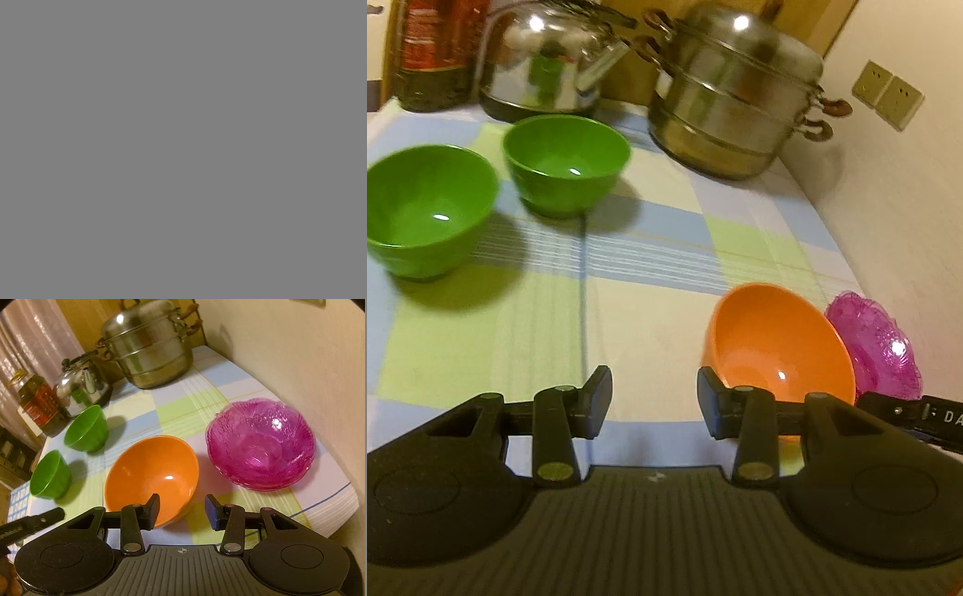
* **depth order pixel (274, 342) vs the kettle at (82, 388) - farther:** kettle at (82, 388)
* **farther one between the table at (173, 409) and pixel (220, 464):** table at (173, 409)
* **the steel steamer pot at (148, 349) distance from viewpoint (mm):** 421
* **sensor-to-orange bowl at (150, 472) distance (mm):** 266
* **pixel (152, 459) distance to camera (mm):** 263
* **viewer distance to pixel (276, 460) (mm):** 258
